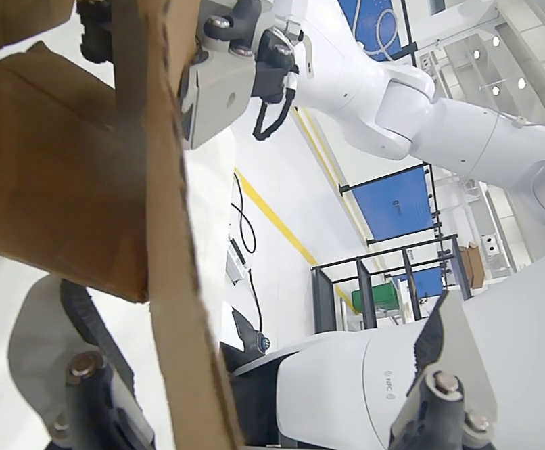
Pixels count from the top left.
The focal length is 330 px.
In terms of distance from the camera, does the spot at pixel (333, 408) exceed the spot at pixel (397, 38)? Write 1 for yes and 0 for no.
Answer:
0
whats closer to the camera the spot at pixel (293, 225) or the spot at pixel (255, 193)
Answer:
spot at pixel (255, 193)
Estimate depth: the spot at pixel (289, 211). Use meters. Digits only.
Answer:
2.54
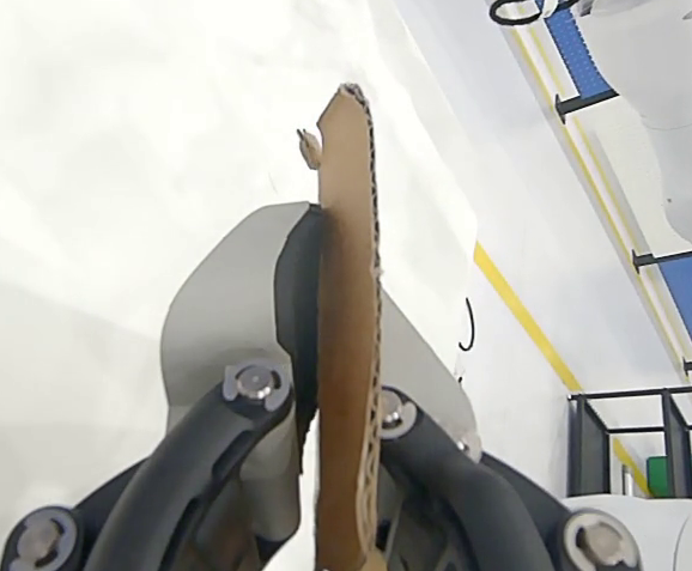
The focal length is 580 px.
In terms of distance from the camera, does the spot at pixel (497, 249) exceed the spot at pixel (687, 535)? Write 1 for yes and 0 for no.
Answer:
1
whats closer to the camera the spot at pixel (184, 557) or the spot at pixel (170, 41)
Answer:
spot at pixel (184, 557)
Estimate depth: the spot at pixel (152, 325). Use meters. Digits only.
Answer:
0.31
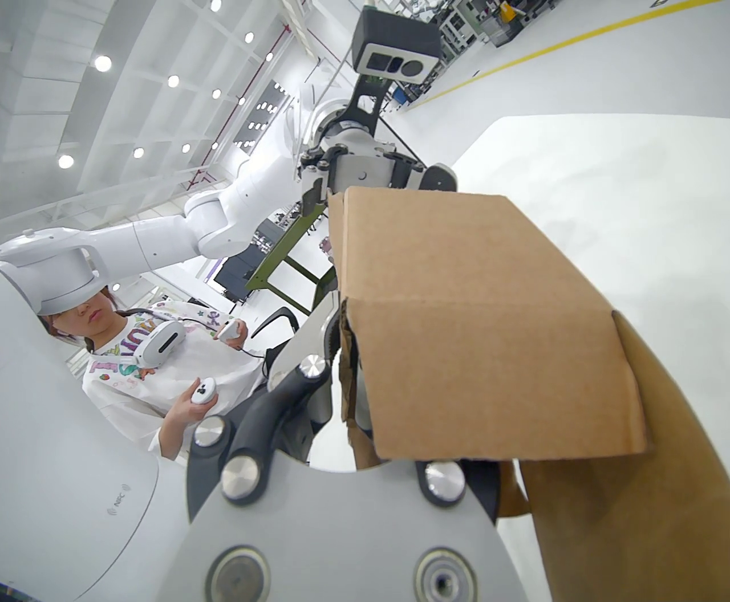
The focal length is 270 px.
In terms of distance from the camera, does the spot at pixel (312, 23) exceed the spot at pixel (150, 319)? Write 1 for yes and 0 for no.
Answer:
1
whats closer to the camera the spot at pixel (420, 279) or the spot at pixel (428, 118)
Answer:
spot at pixel (420, 279)
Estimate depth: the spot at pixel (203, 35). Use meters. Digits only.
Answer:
4.14
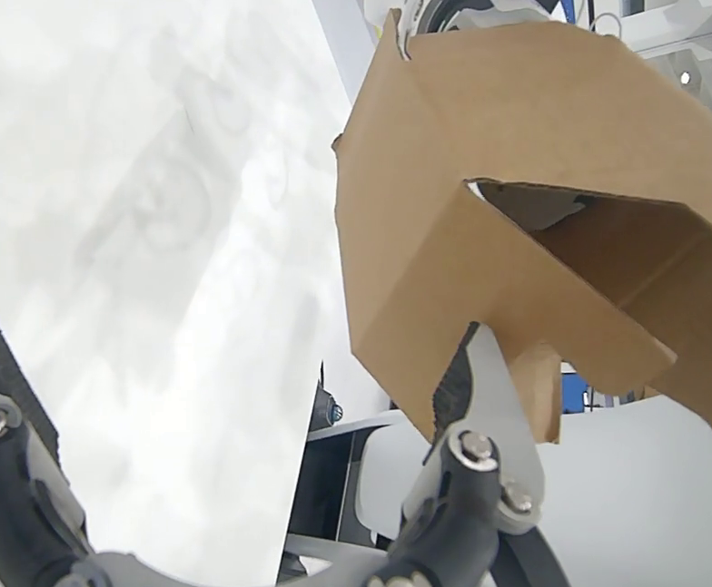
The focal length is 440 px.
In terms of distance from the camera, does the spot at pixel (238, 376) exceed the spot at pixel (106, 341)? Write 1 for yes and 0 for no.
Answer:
1
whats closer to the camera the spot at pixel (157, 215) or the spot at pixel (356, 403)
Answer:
spot at pixel (157, 215)
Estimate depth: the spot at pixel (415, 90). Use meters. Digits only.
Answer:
0.15
